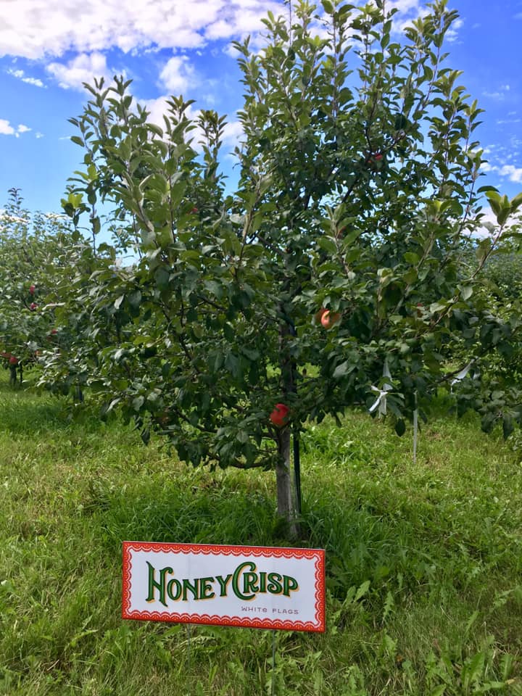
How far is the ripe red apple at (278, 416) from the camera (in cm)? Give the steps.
Edge pixels: (279, 403), (279, 427)
Real size ≈ 10.9 cm
Size in pixels = 427 - 403 = 24 px
Focal length ≈ 530 px
Distance = focal length × real size / size in pixels = 530 × 10.9 / 24 = 240.7 cm
